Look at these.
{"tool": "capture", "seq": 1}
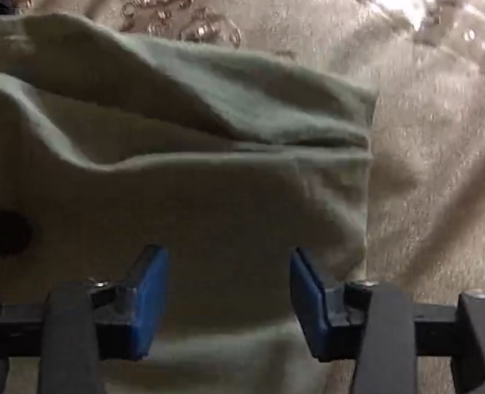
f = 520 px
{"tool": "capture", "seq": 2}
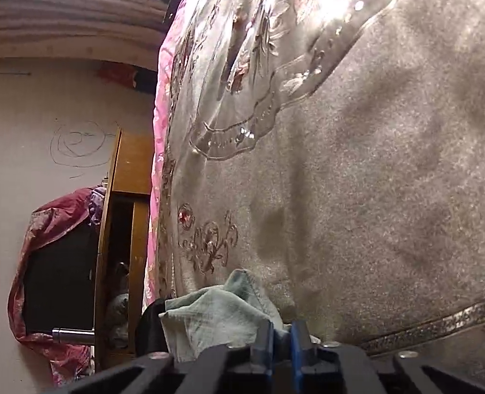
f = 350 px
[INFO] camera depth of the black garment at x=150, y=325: 50.4 cm
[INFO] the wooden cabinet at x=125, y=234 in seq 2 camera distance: 145.1 cm
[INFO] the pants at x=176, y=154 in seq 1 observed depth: 16.8 cm
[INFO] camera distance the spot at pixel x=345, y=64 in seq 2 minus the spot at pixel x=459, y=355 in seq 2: 8.0 cm
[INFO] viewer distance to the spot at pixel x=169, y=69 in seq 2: 110.4 cm
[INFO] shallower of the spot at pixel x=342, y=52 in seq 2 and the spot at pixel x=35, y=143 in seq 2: the spot at pixel x=342, y=52 in seq 2
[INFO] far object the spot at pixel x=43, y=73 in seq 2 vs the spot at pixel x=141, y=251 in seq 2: the spot at pixel x=43, y=73 in seq 2
